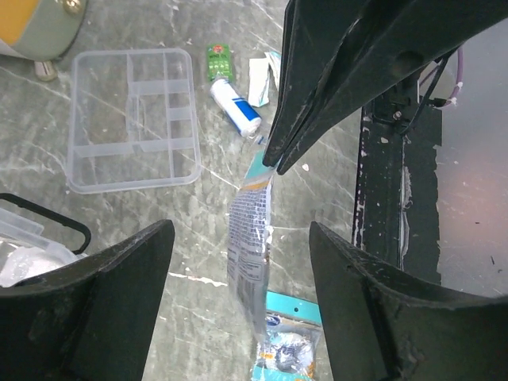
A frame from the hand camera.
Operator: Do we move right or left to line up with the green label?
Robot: left
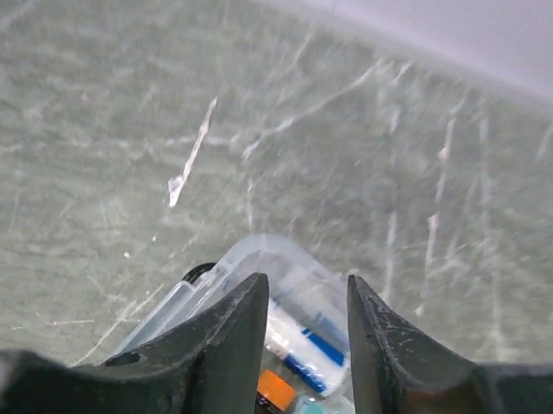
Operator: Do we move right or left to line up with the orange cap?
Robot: left
